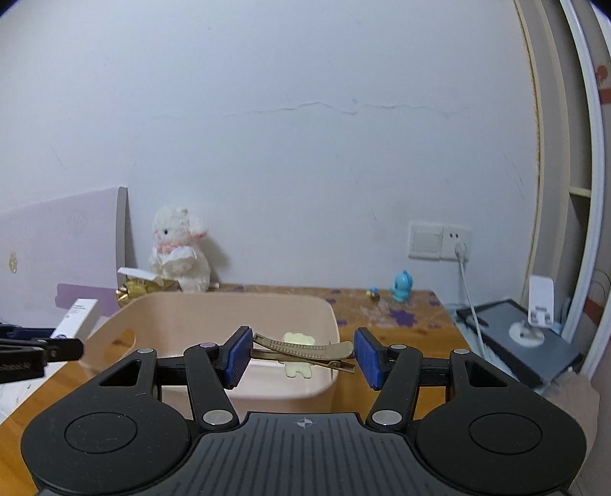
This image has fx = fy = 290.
In this image, the depth of pixel (251, 56) is roughly 604 mm.
The distance of pixel (187, 209) from pixel (251, 150) is about 234 mm.
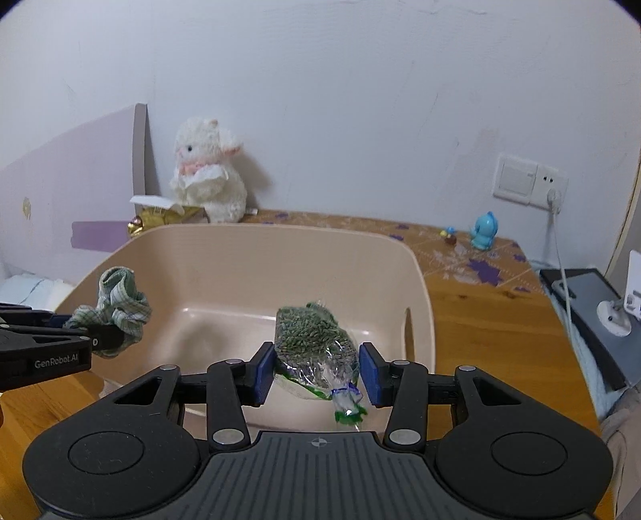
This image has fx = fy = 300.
In this image, the depth of pixel (191, 221) is roughly 489 mm.
The distance of pixel (163, 195) from pixel (269, 395) is about 649 mm.
